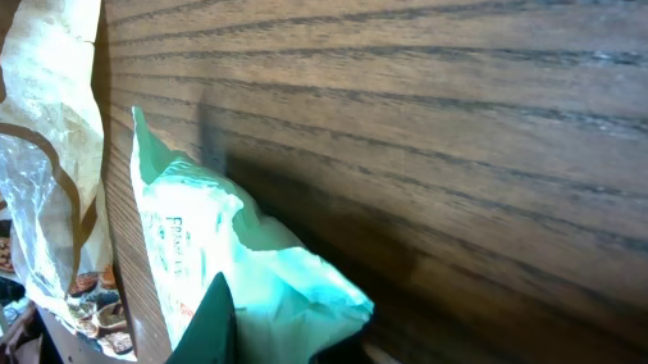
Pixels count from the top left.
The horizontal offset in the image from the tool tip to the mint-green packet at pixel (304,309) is 0.4 centimeters to the right.
